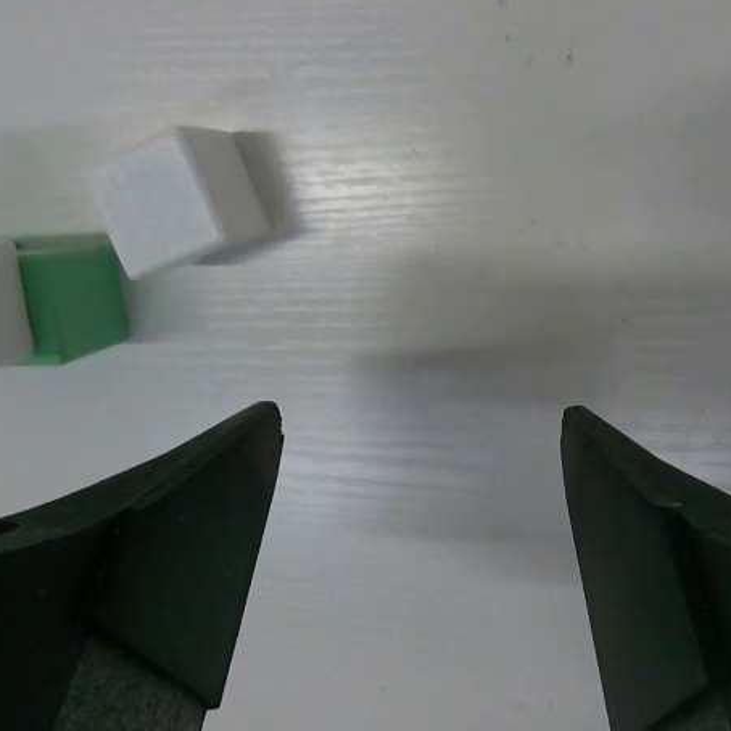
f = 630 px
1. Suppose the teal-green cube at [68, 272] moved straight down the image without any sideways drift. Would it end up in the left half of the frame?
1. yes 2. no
1. yes
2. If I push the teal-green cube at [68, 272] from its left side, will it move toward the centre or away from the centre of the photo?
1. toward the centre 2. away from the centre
1. toward the centre
